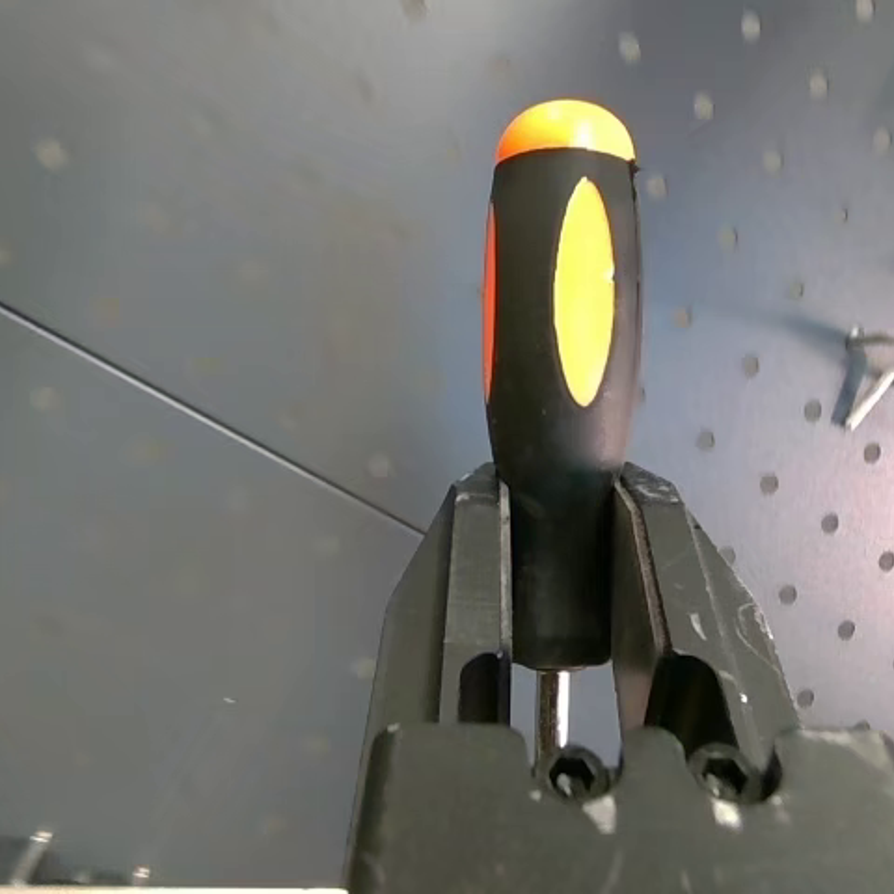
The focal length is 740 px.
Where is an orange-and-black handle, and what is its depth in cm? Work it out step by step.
Location: (563, 231)
Edges: (562, 101), (562, 667)
Span in pixels = 667 - 101 = 566 px
Real span ≈ 8.7 cm
Depth = focal length × real span / span in pixels = 740 × 8.7 / 566 = 11.4 cm
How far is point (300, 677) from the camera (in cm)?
18.6
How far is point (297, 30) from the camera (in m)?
0.17
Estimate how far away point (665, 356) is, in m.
0.20
